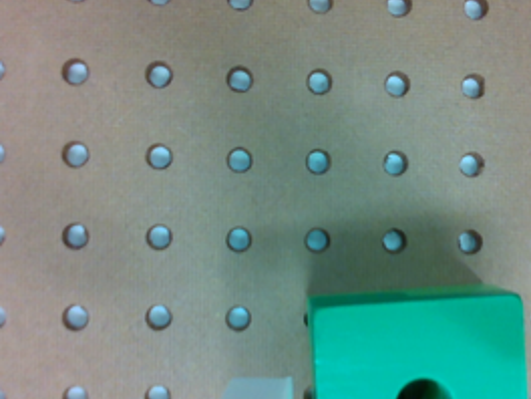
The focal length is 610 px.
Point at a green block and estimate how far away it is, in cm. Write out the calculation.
Position in the image: (419, 369)
Opposite edges: (317, 393), (526, 380)
Apparent size = √((526 − 317)² + (393 − 380)²) = 209 px
Physical size ≈ 5.5 cm
Depth = focal length × physical size ÷ apparent size = 610 × 5.5 ÷ 209 = 16.1 cm
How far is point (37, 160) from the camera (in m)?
0.184
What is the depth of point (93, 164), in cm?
18.5
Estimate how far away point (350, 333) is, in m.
0.160
